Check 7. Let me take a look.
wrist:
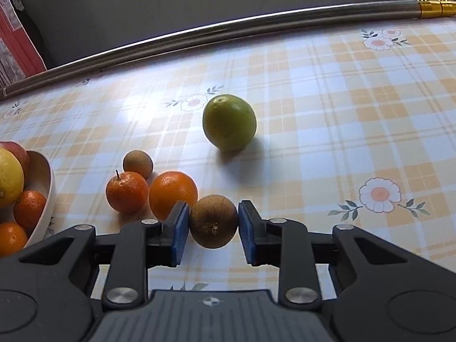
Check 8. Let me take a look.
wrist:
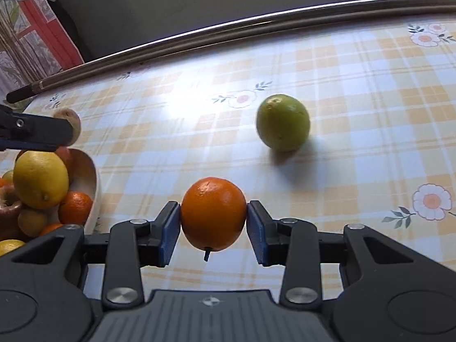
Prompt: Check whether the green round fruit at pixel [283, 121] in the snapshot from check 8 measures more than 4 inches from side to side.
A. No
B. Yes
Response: A.

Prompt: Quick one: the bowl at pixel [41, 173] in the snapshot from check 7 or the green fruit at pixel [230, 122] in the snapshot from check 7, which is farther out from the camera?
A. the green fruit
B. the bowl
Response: B.

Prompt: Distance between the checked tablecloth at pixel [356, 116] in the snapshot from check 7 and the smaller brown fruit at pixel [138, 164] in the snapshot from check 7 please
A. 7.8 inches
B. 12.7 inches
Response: A.

